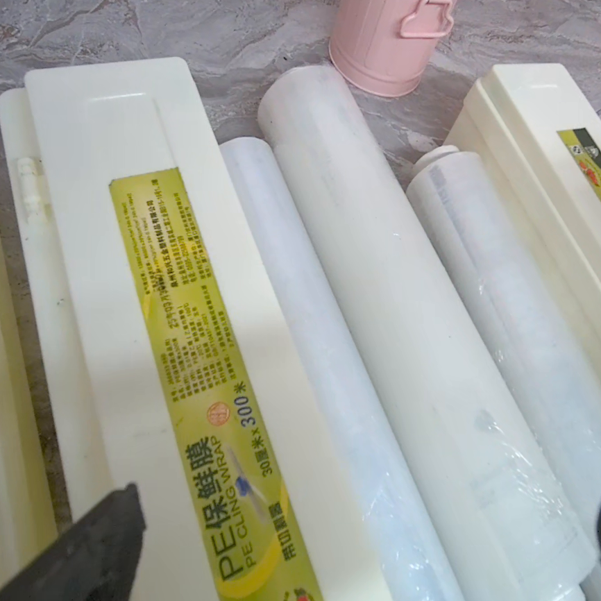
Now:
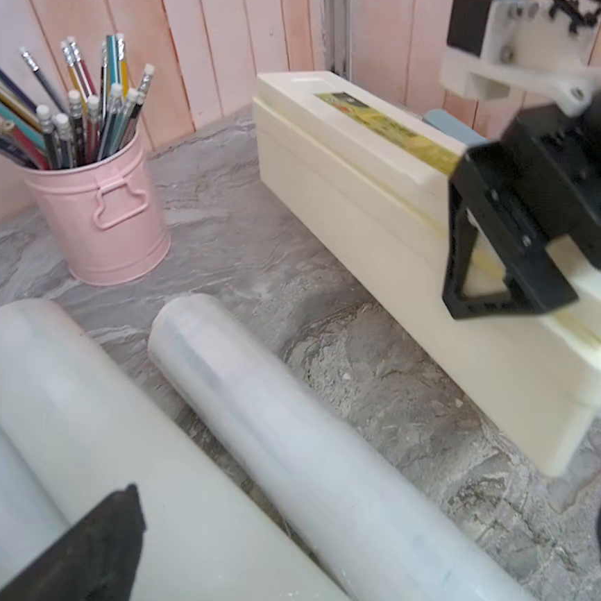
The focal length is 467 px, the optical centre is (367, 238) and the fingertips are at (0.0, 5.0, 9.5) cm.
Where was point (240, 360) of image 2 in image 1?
[500, 243]
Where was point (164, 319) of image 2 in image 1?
[435, 164]
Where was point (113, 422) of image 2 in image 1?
[400, 237]
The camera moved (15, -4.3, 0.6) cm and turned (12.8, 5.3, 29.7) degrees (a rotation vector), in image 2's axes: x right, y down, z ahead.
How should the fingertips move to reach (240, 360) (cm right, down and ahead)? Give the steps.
In image 1: (500, 243)
Lens distortion: small
With the camera's turn undone = (500, 243) rotated by (-12.8, -5.3, -29.7) degrees = (469, 287)
Parallax in x = 469 - 240 = 229 px
Pixels from centre = 469 - 367 = 102 px
Depth = (focal length · move right - pixels from centre · move ahead) / parallax = (467 · 15 - 102 · 0.6) / 229 = (7005 - 61.2) / 229 = 6943.8 / 229 = 30.3 cm
Right of the camera ≈ -8.2 cm
Down from the camera ≈ 7.4 cm
From the fingertips = (right, down, depth) - fingertips = (-8.2, 7.4, 30.3) - (0.0, 5.0, 9.5) = (-8.2, 2.4, 20.8) cm
Between the fingers? no
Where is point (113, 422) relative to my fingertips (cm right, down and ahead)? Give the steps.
In image 1: (400, 237)
Lens distortion: small
With the camera's turn undone = (400, 237) rotated by (-12.8, -5.3, -29.7) degrees = (381, 333)
Parallax in x = 381 - 113 = 268 px
Pixels from centre = 381 - 367 = 14 px
Depth = (focal length · move right - pixels from centre · move ahead) / parallax = (467 · 15 - 14 · 0.6) / 268 = (7005 - 8.4) / 268 = 6996.6 / 268 = 26.1 cm
Right of the camera ≈ -14.2 cm
Down from the camera ≈ 9.6 cm
From the fingertips = (right, down, depth) - fingertips = (-14.2, 9.6, 26.1) - (0.0, 5.0, 9.5) = (-14.2, 4.6, 16.6) cm
Between the fingers? no
